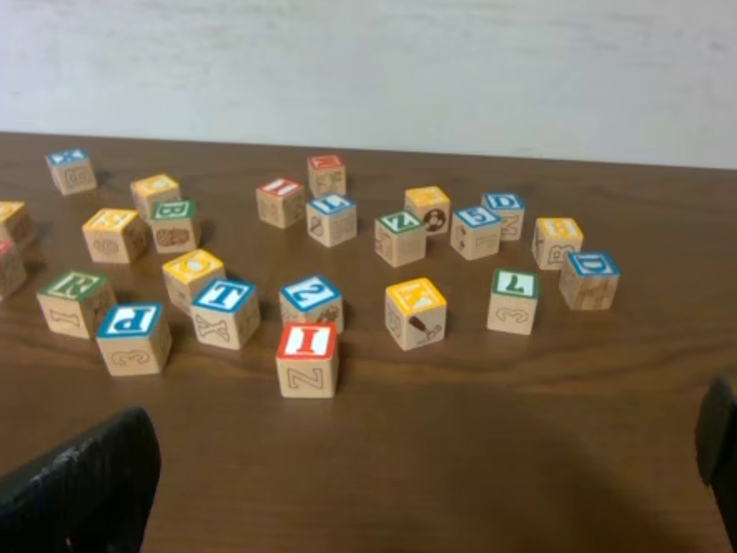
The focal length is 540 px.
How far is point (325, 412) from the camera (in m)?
0.297
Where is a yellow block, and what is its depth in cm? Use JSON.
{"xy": [416, 297], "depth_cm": 33.6}
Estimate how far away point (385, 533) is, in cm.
24.0
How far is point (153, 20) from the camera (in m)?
0.541
